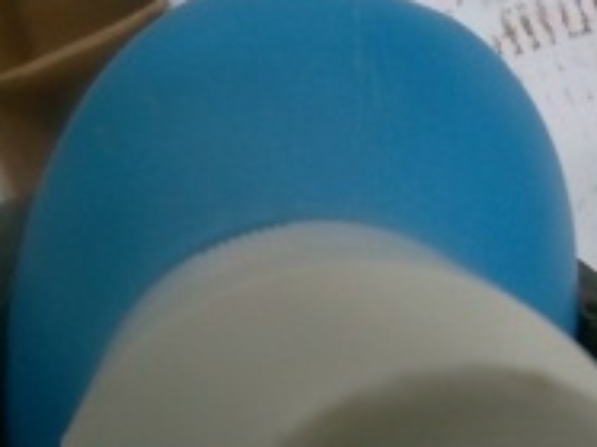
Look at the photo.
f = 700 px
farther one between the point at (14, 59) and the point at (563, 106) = The point at (563, 106).
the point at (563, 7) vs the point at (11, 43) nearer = The point at (11, 43).
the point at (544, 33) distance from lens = 0.47 m.
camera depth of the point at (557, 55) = 0.48 m.
